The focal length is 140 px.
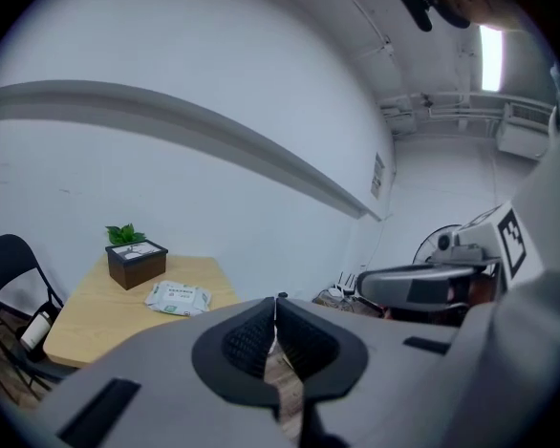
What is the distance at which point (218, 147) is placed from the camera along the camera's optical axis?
0.738 m

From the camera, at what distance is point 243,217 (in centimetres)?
92.2

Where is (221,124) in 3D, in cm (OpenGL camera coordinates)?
(-30.9, 53.4, -65.3)

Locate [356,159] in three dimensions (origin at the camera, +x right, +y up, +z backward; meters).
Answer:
(0.819, 0.694, -1.372)

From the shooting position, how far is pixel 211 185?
2.509 feet

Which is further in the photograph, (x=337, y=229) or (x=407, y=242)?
(x=407, y=242)

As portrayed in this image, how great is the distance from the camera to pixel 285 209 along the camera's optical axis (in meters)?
1.122

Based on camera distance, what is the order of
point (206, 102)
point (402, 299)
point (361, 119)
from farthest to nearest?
point (361, 119)
point (206, 102)
point (402, 299)

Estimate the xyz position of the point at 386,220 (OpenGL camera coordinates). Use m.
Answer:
(1.911, 0.077, -2.272)

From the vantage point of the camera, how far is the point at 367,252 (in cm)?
227.5

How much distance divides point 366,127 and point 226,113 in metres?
1.694

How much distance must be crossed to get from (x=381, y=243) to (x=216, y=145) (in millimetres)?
2744

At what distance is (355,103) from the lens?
1242 mm

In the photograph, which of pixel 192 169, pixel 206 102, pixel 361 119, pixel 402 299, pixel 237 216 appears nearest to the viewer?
pixel 402 299

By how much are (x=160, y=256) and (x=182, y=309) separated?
27.2 centimetres

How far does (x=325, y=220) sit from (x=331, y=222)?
12.1cm

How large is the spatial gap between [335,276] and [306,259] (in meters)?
0.827

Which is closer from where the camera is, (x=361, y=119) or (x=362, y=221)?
(x=361, y=119)

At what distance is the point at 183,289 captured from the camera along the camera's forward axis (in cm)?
41.6

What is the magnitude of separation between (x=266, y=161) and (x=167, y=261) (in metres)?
0.848

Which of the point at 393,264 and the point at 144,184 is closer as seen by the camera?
the point at 144,184

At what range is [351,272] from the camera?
194.1 cm

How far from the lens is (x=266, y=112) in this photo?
0.701m
